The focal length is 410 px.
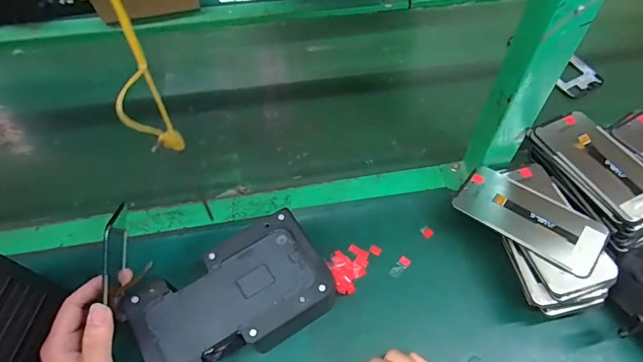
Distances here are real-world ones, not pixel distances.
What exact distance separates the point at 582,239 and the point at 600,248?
0.018 meters

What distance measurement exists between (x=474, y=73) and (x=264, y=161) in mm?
364

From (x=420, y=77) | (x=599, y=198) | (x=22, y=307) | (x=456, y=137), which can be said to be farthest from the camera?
(x=420, y=77)

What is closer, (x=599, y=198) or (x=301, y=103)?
(x=599, y=198)

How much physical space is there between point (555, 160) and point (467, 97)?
19.1 cm

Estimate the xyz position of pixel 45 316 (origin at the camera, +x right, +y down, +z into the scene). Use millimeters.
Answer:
(-258, 128, 407)

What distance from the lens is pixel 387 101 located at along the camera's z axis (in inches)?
24.73

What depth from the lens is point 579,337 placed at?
1.384 ft

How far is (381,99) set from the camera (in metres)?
0.631

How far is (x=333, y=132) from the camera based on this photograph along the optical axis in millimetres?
604

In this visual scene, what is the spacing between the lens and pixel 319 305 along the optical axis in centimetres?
41.9

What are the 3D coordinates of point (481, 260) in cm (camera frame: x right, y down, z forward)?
(19.2, 9.5, 47.0)

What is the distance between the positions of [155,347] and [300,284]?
147 mm

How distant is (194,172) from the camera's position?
593 millimetres

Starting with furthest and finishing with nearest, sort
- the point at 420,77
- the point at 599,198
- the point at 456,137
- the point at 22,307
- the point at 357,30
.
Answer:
the point at 357,30 → the point at 420,77 → the point at 456,137 → the point at 599,198 → the point at 22,307

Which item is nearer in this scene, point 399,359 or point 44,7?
point 399,359

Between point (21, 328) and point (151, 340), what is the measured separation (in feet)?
0.346

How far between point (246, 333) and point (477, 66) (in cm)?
53.3

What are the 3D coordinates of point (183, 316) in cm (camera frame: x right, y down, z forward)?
(-13.5, 13.5, 41.5)

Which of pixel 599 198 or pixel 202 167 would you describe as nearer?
pixel 599 198

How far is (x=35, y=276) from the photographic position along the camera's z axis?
395mm

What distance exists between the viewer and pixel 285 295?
16.46 inches

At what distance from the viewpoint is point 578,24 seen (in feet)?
1.064
